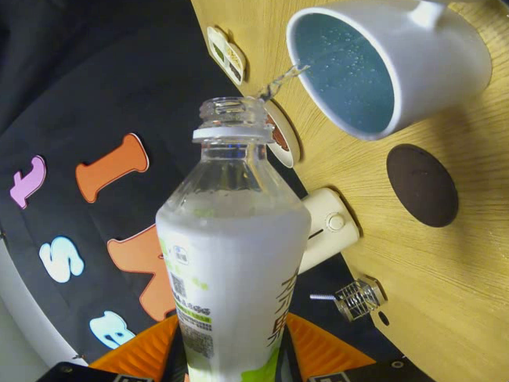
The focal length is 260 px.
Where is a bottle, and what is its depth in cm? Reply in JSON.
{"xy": [234, 214], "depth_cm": 8.1}
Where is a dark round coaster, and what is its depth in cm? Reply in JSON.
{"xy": [418, 175], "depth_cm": 19.2}
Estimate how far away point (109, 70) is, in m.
0.76
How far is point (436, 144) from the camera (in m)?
0.15
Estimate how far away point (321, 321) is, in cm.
70.1
